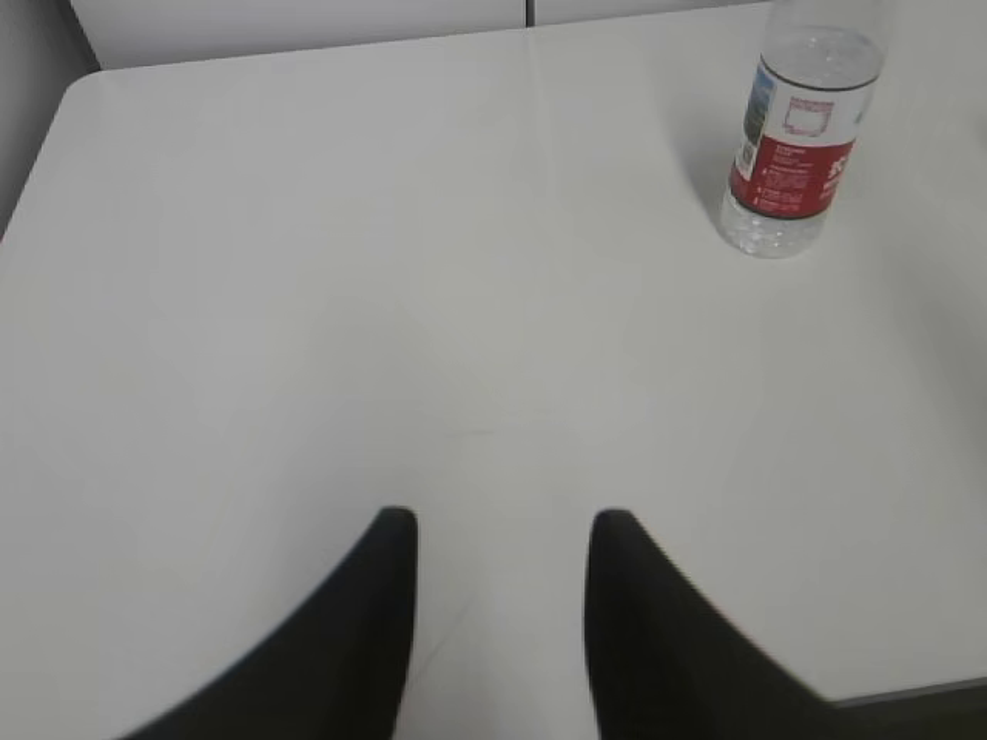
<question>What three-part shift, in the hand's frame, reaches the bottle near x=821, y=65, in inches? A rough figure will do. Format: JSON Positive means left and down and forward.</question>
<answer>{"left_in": -6, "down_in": -3, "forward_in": 12}</answer>
